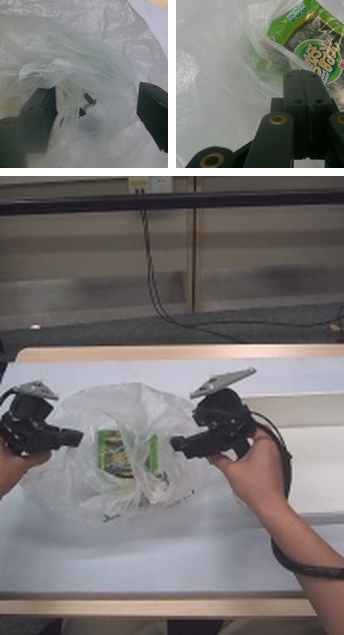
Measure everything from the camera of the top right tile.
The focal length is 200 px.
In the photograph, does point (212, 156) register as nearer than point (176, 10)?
Yes

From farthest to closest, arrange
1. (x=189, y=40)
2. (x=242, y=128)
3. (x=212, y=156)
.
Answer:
(x=189, y=40) → (x=242, y=128) → (x=212, y=156)

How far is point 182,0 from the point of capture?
0.229 meters

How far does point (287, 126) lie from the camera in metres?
0.069

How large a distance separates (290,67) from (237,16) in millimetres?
84

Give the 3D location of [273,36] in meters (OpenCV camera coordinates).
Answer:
(0.013, -0.046, 0.195)

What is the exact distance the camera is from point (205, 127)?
0.191 metres

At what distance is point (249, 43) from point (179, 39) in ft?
0.236

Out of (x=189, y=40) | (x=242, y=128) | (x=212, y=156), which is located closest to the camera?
(x=212, y=156)

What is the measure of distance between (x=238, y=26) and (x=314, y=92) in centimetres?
15.2

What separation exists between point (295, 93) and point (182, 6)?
0.191 m

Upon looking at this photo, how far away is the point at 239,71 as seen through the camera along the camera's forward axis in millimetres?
195

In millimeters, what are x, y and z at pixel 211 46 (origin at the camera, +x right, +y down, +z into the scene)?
(-48, -38, 207)

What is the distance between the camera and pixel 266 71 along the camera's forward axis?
192mm

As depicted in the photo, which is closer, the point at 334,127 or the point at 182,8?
the point at 334,127

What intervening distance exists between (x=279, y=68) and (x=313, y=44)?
4.1cm

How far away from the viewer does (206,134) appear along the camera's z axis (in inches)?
7.52

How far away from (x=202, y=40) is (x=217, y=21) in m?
0.028

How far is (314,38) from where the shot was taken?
192 millimetres

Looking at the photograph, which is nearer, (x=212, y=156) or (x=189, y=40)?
(x=212, y=156)

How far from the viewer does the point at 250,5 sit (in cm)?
22.3

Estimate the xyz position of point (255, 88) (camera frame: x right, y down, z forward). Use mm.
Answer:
(-4, 4, 187)

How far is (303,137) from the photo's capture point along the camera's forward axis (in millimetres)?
80
